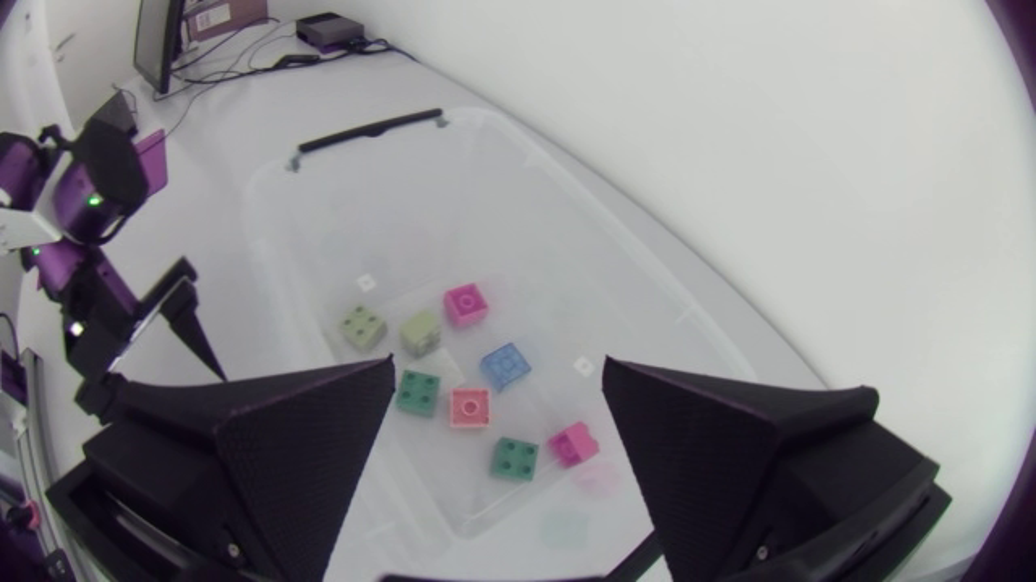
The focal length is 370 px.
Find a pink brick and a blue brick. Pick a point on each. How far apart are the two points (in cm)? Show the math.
Pink brick: at (467, 303), depth ≈ 34.3 cm
Blue brick: at (504, 367), depth ≈ 30.7 cm
Gap in the image plane ≈ 6.3 cm
Depth gap = 34.3 − 30.7 = 3.6 cm
Distance = √(gap in the image plane² + depth gap²) = √(6.3² + 3.6²) = 7.3 cm
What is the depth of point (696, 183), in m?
0.440
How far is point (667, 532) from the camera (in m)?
0.065
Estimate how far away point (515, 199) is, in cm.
27.0
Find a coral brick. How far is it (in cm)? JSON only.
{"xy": [471, 409], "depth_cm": 28.1}
